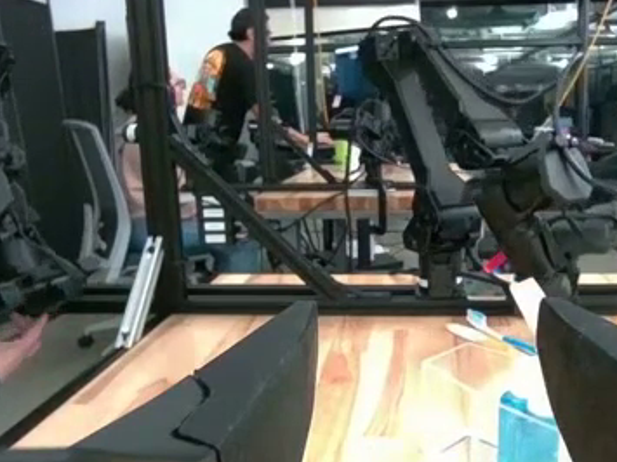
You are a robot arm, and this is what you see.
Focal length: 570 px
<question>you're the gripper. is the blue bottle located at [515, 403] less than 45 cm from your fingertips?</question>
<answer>Yes</answer>
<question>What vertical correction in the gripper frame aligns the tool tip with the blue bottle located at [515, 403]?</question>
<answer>Down: 18.8 cm</answer>
